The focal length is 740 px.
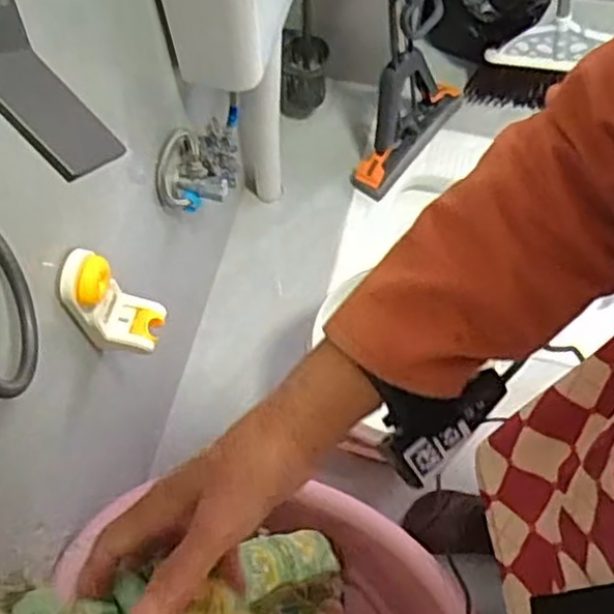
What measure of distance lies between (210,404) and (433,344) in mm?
998

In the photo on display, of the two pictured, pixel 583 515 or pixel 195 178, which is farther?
pixel 195 178

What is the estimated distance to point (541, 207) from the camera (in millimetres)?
335

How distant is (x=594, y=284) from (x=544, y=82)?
1313mm

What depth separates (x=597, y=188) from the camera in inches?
13.09

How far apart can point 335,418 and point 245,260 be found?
1.077m

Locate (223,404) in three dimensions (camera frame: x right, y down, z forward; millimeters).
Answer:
(-148, 172, 1304)

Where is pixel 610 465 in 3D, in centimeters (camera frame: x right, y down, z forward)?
(19.0, 10.0, 47.6)

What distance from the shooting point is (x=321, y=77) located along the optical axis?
1457 millimetres

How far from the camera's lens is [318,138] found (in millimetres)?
1497

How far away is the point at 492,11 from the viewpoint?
1426mm

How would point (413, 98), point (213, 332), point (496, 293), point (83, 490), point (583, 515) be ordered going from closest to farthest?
1. point (496, 293)
2. point (583, 515)
3. point (83, 490)
4. point (213, 332)
5. point (413, 98)

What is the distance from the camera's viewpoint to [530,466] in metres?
0.633

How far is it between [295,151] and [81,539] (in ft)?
2.868

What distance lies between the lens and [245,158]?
145.8 cm

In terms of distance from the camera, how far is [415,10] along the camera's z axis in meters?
1.227

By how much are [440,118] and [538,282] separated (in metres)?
1.217

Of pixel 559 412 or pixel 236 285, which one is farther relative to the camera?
pixel 236 285

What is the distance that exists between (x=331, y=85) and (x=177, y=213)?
613mm

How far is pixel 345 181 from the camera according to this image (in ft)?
4.930

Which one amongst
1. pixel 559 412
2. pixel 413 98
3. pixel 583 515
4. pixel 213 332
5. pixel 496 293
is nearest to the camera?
pixel 496 293

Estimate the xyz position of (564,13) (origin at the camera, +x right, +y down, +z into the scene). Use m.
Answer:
(0.486, -0.554, 1.419)

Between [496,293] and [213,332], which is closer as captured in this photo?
[496,293]
